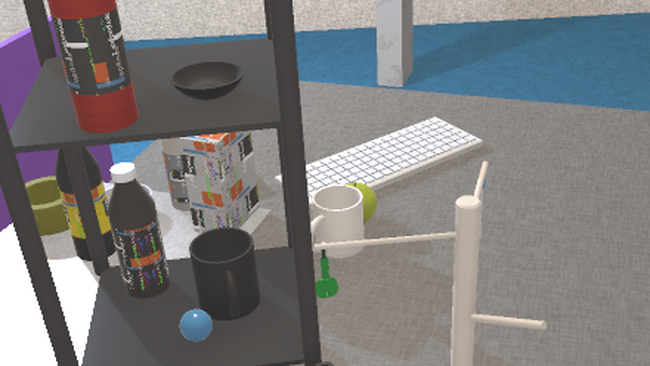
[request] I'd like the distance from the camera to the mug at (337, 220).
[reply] Approximately 111.2 cm.
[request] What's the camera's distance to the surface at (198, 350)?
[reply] Approximately 98.1 cm.
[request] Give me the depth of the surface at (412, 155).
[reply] Approximately 136.5 cm.
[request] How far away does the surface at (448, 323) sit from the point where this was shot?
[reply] Approximately 100.4 cm.
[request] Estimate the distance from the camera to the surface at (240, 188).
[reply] Approximately 120.8 cm.
